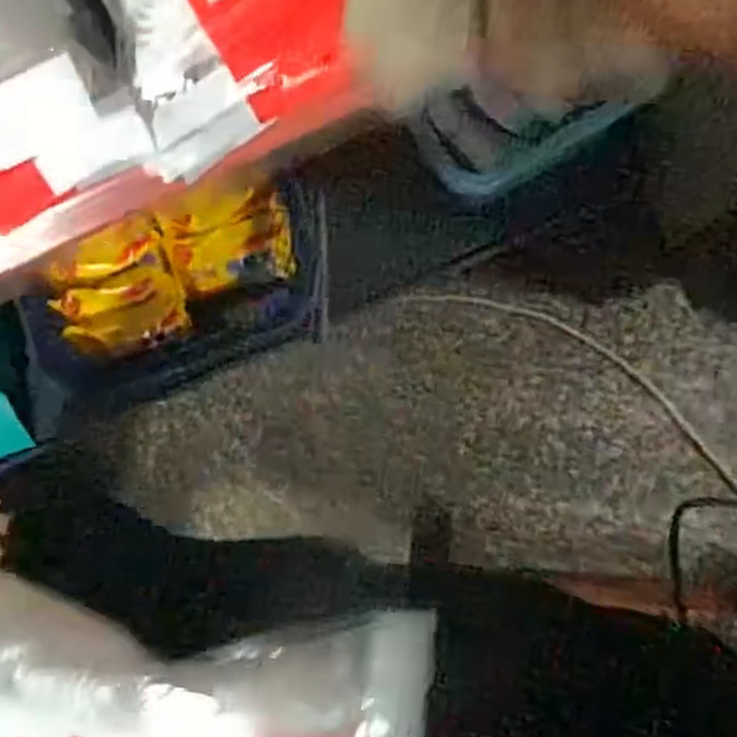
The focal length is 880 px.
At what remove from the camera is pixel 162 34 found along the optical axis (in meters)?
0.408

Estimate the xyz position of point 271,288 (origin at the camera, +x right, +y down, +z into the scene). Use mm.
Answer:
(-90, -72, 798)

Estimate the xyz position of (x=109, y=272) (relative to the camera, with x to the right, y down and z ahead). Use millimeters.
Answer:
(-228, -84, 752)

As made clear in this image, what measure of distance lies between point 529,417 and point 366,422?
16.6 centimetres

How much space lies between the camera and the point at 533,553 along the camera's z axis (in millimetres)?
882

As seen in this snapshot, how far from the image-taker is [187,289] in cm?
77.1

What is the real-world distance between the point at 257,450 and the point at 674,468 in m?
0.421

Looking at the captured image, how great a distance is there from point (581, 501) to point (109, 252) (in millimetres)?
516

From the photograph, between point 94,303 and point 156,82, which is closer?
point 156,82

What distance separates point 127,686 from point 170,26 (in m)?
0.292

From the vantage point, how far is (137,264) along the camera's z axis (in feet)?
2.492

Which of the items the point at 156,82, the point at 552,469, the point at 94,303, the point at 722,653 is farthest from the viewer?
the point at 552,469

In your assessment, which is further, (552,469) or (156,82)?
(552,469)

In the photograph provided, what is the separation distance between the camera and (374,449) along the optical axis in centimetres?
92.4

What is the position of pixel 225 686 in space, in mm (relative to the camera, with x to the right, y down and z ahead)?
(-54, 121, 324)

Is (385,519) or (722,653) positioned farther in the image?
(385,519)

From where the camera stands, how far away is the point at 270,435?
93.4cm

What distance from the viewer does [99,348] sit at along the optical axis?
0.762m

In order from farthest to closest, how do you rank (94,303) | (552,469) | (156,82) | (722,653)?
1. (552,469)
2. (94,303)
3. (722,653)
4. (156,82)

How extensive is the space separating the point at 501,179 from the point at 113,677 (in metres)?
0.481

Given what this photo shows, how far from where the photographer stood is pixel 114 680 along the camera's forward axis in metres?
0.317

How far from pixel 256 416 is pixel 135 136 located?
542 millimetres

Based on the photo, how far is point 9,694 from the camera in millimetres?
322
